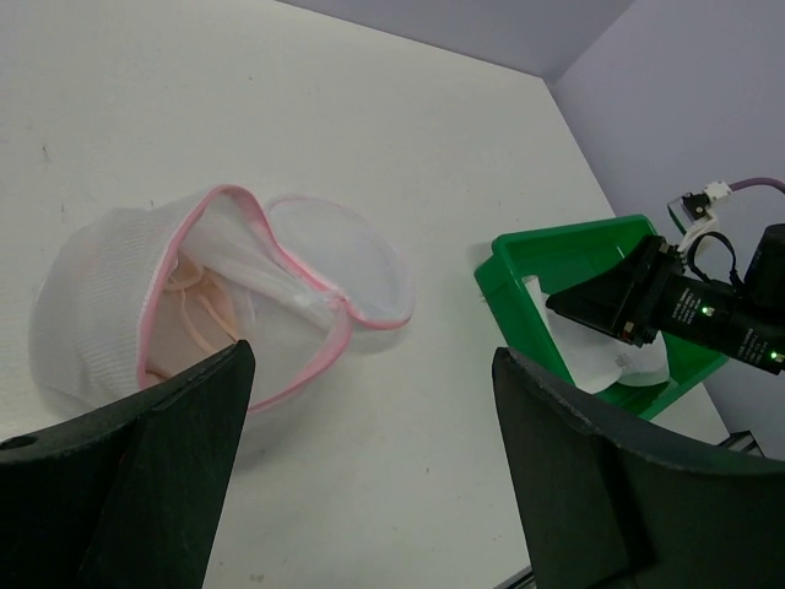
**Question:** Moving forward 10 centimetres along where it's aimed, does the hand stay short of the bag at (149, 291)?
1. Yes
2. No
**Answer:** 2

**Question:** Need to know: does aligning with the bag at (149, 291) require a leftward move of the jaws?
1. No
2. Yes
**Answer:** 2

